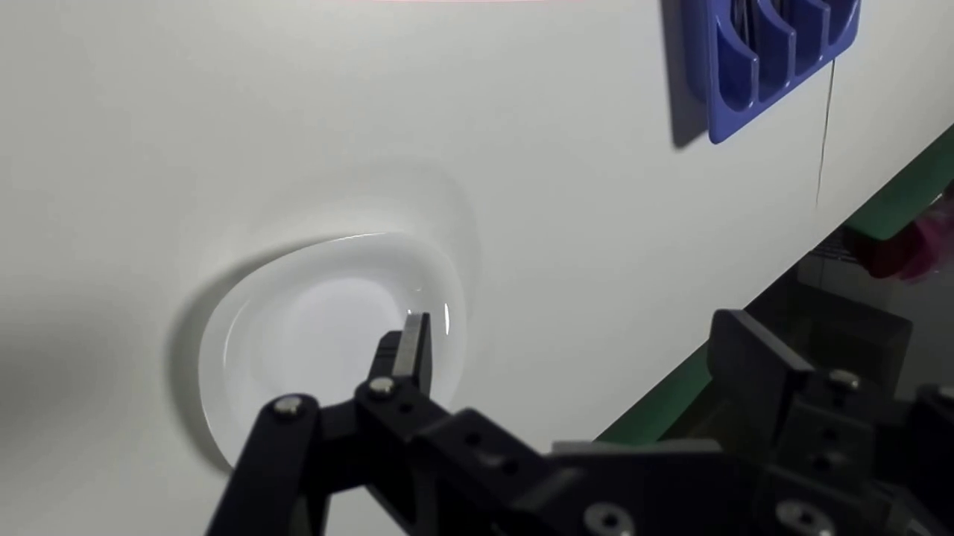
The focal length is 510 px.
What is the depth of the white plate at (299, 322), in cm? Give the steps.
Actual span ≈ 20.5 cm
Edge pixels: (199, 376), (463, 301)
Apparent span = √((463 − 199)² + (376 − 301)²) = 274 px
Distance from the camera = focal length × actual span ÷ apparent span = 510 × 20.5 ÷ 274 = 38.2 cm
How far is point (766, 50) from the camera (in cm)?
57.2
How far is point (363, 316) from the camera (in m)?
0.43
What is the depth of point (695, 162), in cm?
61.7
